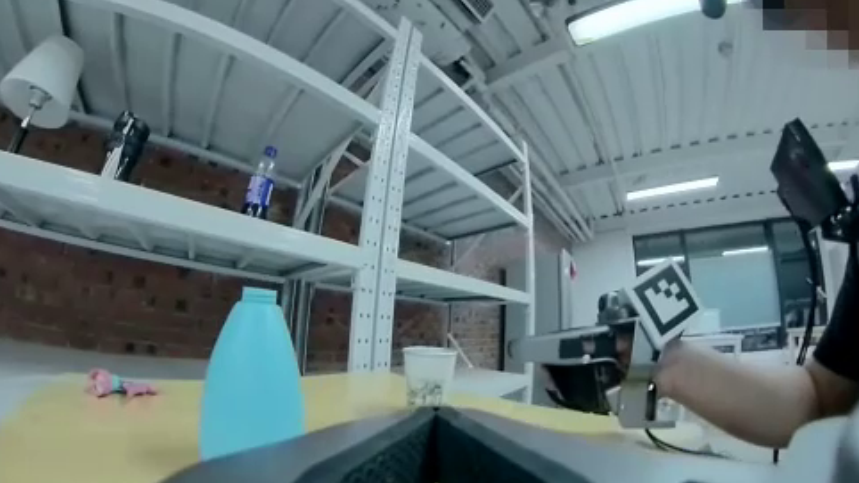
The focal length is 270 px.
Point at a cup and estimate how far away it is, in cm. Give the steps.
Pixel: (430, 375)
Opposite edges: (405, 376), (453, 376)
Apparent size = 453 - 405 = 48 px
Physical size ≈ 6.1 cm
Depth = focal length * physical size / apparent size = 270 * 6.1 / 48 = 34.3 cm
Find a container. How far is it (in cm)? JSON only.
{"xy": [250, 371], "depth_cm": 14.6}
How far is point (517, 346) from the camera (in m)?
0.24
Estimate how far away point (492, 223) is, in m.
1.47
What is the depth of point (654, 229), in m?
3.99
